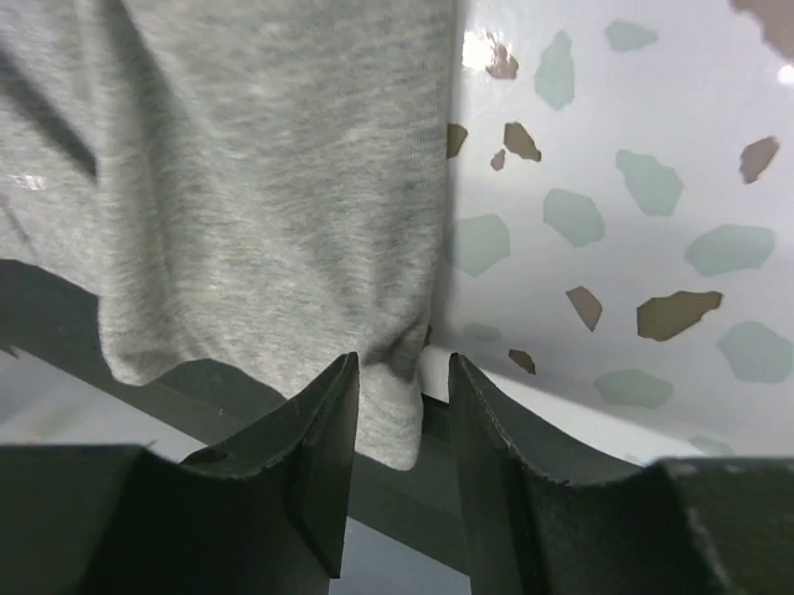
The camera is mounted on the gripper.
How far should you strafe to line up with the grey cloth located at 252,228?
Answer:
Left by 4.5 cm.
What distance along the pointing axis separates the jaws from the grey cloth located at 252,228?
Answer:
3.0 cm.
